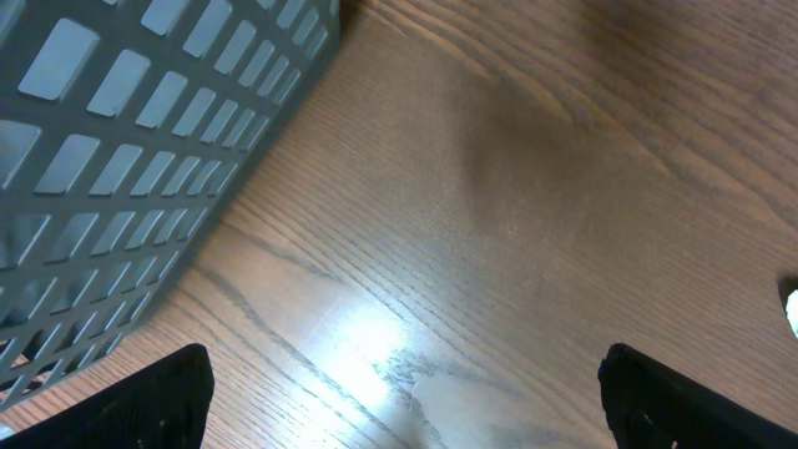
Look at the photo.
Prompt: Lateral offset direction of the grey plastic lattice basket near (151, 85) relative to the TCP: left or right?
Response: From the hand's current position, the grey plastic lattice basket near (151, 85) is to the left.

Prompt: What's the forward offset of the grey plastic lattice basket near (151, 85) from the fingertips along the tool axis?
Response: The axial distance from the jaws to the grey plastic lattice basket near (151, 85) is 0.097 m.

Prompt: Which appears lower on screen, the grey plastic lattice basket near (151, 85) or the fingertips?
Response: In the shot, the fingertips appear lower than the grey plastic lattice basket near (151, 85).

